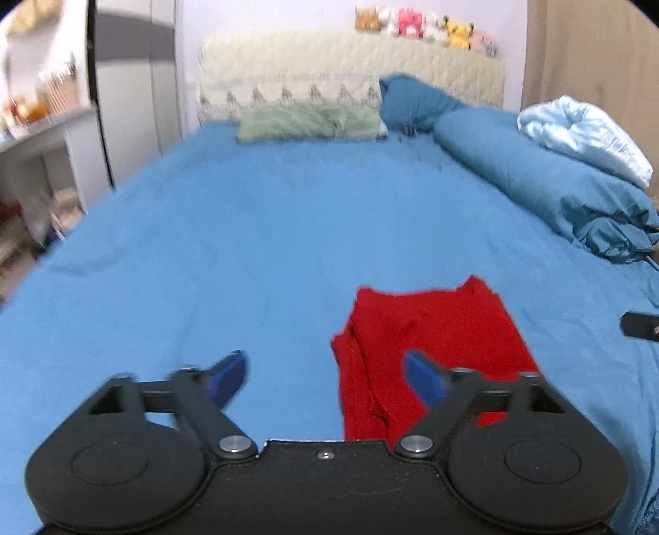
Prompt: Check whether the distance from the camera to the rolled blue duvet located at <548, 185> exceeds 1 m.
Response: No

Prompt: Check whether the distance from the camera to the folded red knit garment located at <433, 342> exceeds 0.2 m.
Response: Yes

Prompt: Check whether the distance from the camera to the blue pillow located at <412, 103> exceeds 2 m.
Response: No

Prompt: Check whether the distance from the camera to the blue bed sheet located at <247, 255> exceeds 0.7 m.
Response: No

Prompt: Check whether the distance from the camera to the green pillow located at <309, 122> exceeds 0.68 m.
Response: Yes

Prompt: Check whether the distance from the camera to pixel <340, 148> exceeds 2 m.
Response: No

